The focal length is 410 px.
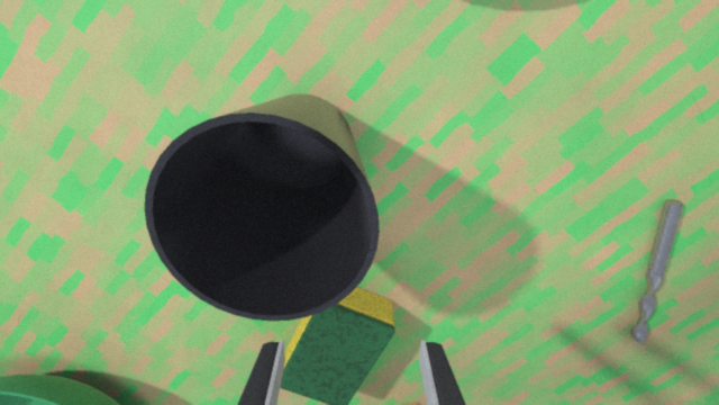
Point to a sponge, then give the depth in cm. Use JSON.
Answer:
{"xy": [338, 348], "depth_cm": 28.6}

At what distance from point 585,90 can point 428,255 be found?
0.143 metres

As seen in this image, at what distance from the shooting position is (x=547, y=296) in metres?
0.306

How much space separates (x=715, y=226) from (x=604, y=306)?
8.9cm

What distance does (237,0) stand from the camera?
8.89 inches

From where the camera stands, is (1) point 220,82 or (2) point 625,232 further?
(2) point 625,232

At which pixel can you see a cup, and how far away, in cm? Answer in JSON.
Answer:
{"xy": [265, 209], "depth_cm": 23.5}

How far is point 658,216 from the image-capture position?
277mm

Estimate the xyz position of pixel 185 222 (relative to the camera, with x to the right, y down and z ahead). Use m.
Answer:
(-0.075, 0.009, 0.178)

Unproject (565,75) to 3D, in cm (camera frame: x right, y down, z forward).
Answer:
(12.0, -7.4, 24.0)

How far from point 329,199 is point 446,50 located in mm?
109

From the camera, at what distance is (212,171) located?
200 mm

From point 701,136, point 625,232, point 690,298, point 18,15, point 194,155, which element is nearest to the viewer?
point 194,155

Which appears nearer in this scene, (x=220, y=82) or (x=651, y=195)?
(x=220, y=82)

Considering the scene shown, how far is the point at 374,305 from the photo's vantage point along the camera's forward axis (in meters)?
0.293

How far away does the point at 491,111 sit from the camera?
9.81 inches

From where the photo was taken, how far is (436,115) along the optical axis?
25.1 centimetres

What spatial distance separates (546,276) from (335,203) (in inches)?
6.73

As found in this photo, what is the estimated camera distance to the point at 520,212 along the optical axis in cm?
27.7
